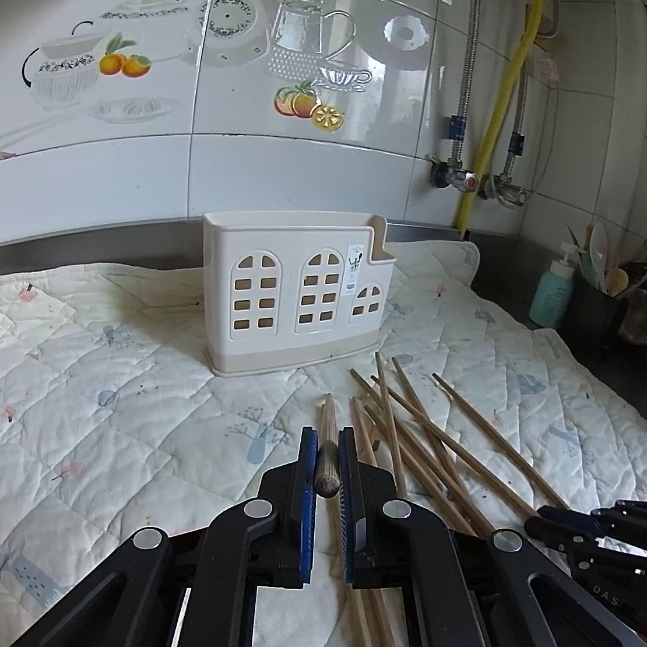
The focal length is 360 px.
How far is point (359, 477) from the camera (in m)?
0.094
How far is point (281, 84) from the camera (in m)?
0.359
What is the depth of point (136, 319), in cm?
38.8
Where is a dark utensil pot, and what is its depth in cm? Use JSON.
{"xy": [598, 315], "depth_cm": 47.6}
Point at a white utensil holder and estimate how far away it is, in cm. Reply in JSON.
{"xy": [295, 300], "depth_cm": 32.2}
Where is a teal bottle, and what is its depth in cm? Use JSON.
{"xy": [551, 294], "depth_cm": 54.2}
